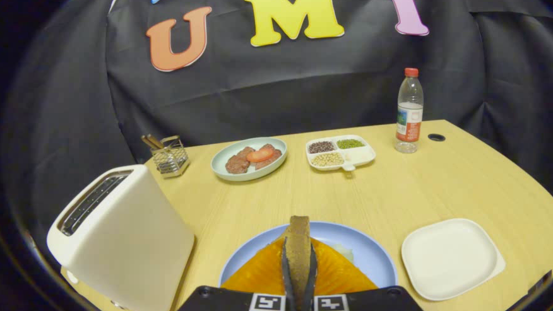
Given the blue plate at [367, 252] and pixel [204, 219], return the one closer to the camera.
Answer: It looks like the blue plate at [367, 252] is nearer.
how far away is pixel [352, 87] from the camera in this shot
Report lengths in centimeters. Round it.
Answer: About 69 cm from the camera.
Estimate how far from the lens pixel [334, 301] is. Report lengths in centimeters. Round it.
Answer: The depth is 6 cm.
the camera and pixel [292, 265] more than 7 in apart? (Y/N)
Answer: N.
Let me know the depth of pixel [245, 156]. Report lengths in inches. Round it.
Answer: About 22 in.
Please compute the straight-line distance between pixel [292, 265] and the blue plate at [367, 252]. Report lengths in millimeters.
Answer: They're about 162 mm apart.
